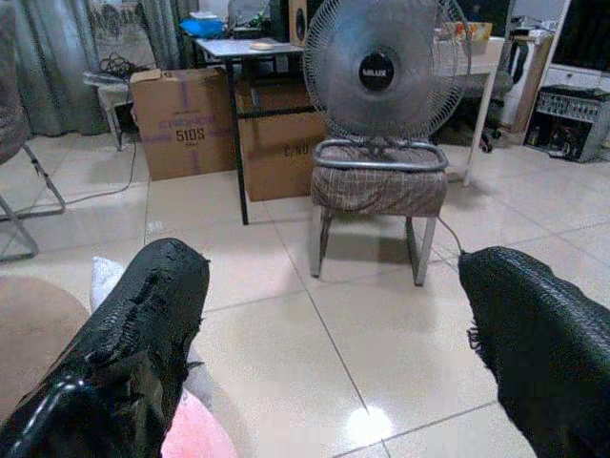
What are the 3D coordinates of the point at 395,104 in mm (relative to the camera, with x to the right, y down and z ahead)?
(248, -331, 1059)

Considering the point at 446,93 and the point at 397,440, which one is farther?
the point at 446,93

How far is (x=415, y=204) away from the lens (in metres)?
1.102

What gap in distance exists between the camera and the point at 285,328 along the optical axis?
3.740 ft

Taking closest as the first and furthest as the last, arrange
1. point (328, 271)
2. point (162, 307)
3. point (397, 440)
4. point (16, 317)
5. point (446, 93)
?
point (162, 307), point (16, 317), point (397, 440), point (446, 93), point (328, 271)

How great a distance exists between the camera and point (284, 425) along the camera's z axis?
0.896m

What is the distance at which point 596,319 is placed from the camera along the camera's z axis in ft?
0.209

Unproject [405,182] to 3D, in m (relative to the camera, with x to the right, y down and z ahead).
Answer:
(0.281, -0.120, 1.078)

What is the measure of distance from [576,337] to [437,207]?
1087mm

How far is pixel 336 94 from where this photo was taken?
110.5 centimetres

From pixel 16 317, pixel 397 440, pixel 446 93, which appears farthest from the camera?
pixel 446 93

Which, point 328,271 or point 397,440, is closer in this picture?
point 397,440

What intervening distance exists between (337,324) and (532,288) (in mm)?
1109

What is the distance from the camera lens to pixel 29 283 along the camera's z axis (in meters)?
0.806

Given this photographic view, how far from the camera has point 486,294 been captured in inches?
3.48

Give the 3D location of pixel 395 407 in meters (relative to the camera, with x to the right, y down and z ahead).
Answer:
(0.217, 0.434, 0.926)

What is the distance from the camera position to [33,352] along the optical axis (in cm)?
62.8

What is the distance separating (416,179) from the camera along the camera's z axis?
1.074 meters

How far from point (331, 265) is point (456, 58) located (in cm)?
75.1

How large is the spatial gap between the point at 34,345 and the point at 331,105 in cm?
91.4

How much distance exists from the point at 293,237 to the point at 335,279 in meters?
0.302

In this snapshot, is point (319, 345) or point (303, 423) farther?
point (319, 345)

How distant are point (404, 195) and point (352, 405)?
22.30 inches
